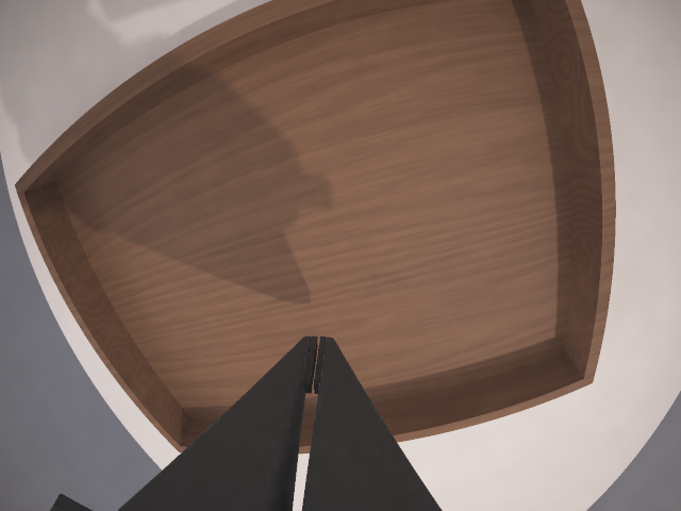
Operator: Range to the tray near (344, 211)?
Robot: The tray near (344, 211) sits about 11.4 centimeters away.
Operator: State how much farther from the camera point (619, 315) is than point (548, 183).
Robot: I'd say 2.4 centimeters.
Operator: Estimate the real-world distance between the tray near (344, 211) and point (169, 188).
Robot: It comes to 7.1 centimeters.
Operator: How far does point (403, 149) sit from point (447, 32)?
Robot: Roughly 4.5 centimeters in a straight line.
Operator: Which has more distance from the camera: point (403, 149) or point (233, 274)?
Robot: The more distant is point (233, 274).
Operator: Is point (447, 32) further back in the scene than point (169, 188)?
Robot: no
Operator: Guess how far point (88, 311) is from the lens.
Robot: Around 12.5 centimeters.
